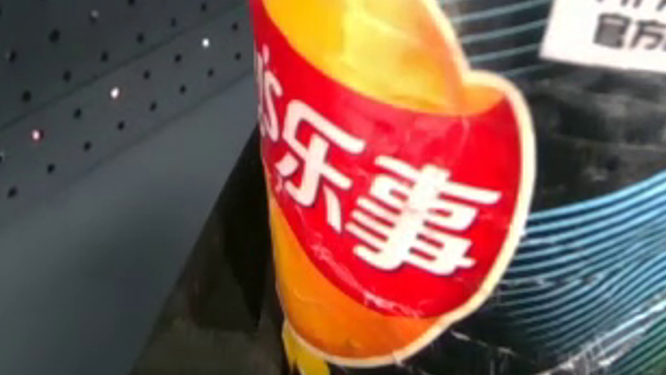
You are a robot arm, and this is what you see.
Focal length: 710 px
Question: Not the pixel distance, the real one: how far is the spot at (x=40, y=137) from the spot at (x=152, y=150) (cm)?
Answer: around 7.6 cm

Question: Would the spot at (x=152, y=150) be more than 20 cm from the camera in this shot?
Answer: yes

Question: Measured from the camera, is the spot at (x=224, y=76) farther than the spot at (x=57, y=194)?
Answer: yes

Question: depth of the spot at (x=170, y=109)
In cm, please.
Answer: around 46.5 cm

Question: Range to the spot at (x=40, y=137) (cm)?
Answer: around 39.7 cm

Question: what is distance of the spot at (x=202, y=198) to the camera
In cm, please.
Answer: around 42.8 cm

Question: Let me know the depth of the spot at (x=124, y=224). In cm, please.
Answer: around 40.9 cm

